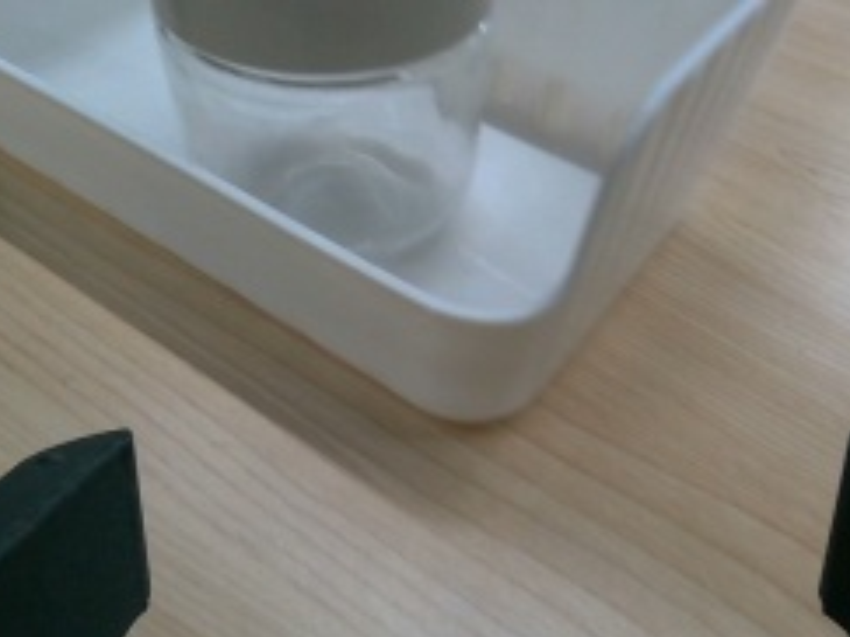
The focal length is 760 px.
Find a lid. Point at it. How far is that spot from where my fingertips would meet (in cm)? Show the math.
Where the fingertips would meet: pixel (475, 463), depth ≈ 11.2 cm
Lid: pixel (285, 36), depth ≈ 14.8 cm
Ahead = object depth - fingertip depth = 14.8 - 11.2 = 3.6 cm
Right of the fingertips ≈ -3.4 cm
Down from the fingertips ≈ -8.1 cm
Straight-line distance = sqrt(ahead^2 + right^2 + down^2) = sqrt(3.6^2 + (-3.4)^2 + (-8.1)^2) = 9.5 cm
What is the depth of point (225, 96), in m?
0.17
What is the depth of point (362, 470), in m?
0.19
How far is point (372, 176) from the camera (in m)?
0.18
